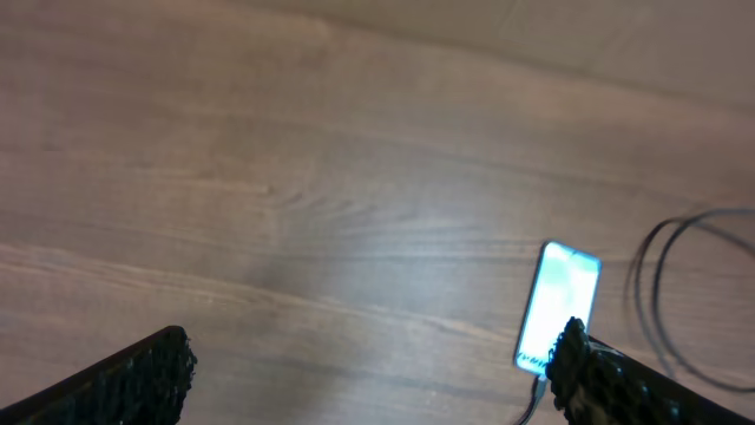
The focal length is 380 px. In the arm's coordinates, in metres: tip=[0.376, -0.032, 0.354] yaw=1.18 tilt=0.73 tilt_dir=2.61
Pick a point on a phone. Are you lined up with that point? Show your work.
Phone: at (568, 273)
Where the gripper would land if it went straight down: (336, 323)
Error right in the picture ≈ 0.283 m
Error up in the picture ≈ 0.061 m
Picture right, in the arm's axes = (cos(yaw), sin(yaw)) = (cos(1.18), sin(1.18)) = (0.381, 0.925)
Picture up, in the arm's axes = (-sin(yaw), cos(yaw)) = (-0.925, 0.381)
Move = error right × picture right + error up × picture up = 0.283 × (0.381, 0.925) + 0.061 × (-0.925, 0.381) = (0.051, 0.285) m
New position = tip + move = (0.376, -0.032) + (0.051, 0.285) = (0.427, 0.253) m
Distance to move = √(0.051² + 0.285²) = 0.290 m
Lined up (within 0.02 m)? 0.290 ≥ 0.02, so no
